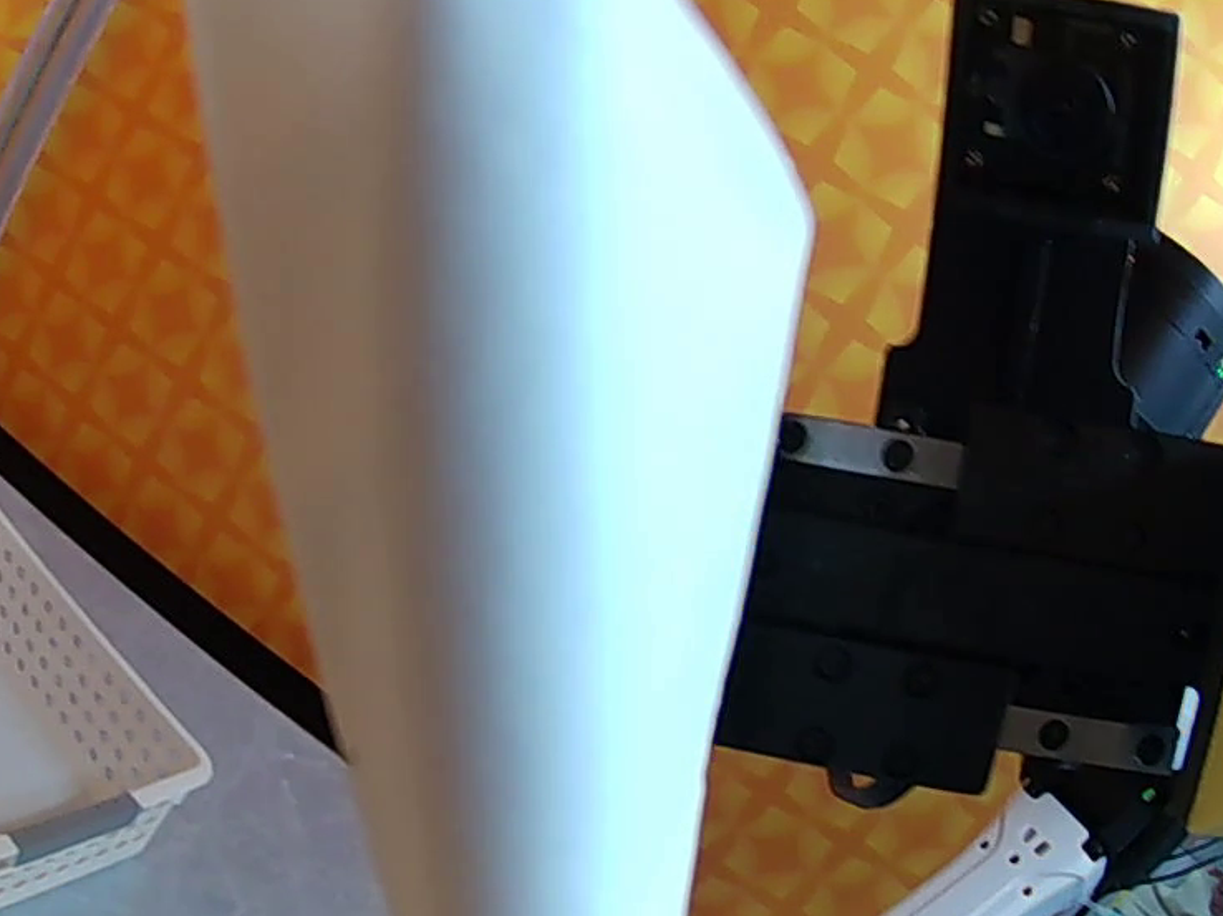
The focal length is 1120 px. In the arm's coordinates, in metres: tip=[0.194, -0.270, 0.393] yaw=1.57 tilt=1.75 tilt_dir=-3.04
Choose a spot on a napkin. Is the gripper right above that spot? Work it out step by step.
Napkin: at (486, 342)
Spot straight below the gripper: below the image
Error right in the image ≈ -0.029 m
Error up in the image ≈ -0.037 m (measured parallel to the ground, though from here the point appears above the landing spot)
Image right, in the arm's axes = (cos(yaw), sin(yaw)) = (cos(1.57), sin(1.57)) = (0.001, 1.000)
Image up, in the arm's axes = (-sin(yaw), cos(yaw)) = (-1.000, 0.001)
Move = error right × image right + error up × image up = -0.029 × (0.001, 1.000) + (-0.037) × (-1.000, 0.001) = (0.037, -0.029) m
Goal = tip + move = (0.194, -0.270) + (0.037, -0.029) = (0.231, -0.299) m
Length of the move = √(0.037² + (-0.029)²) = 0.047 m
Lined up (within 0.02 m)? 0.047 ≥ 0.02, so no
